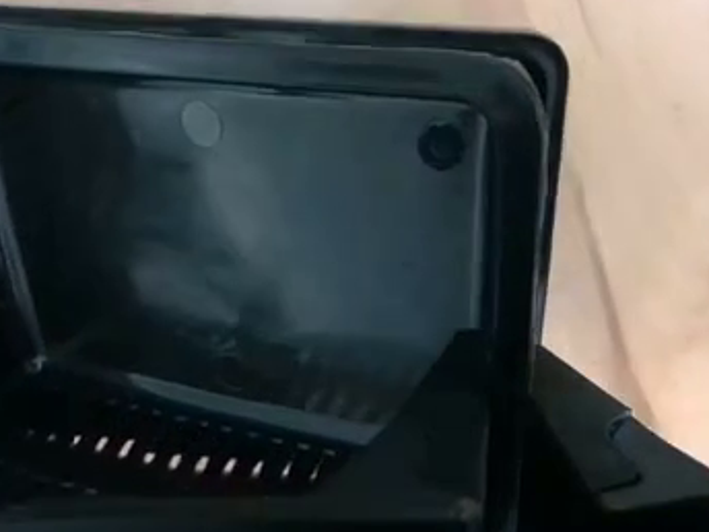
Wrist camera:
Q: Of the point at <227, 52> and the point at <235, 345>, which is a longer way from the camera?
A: Between the point at <227, 52> and the point at <235, 345>, the greater distance from the camera belongs to the point at <235, 345>.
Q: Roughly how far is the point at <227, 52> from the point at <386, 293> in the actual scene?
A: The real-world distance between the point at <227, 52> and the point at <386, 293> is approximately 8.5 centimeters.
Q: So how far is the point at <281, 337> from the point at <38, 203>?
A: The 3D distance between the point at <281, 337> and the point at <38, 203> comes to 7.6 centimeters.
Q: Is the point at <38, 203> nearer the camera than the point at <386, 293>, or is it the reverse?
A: In the depth comparison of the point at <38, 203> and the point at <386, 293>, the closer one is the point at <386, 293>.
